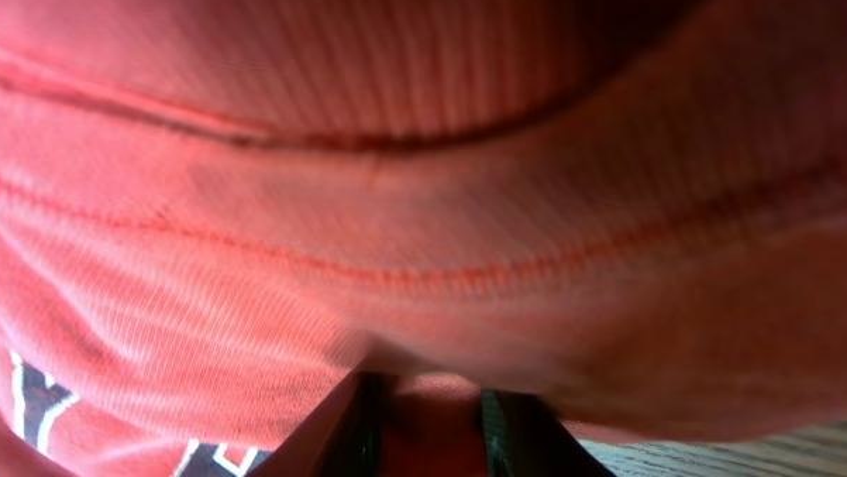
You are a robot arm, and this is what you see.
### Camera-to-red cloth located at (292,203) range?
71 mm

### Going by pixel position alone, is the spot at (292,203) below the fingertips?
no

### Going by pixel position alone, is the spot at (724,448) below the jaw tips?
yes

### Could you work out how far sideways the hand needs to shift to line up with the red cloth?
left: 21 mm

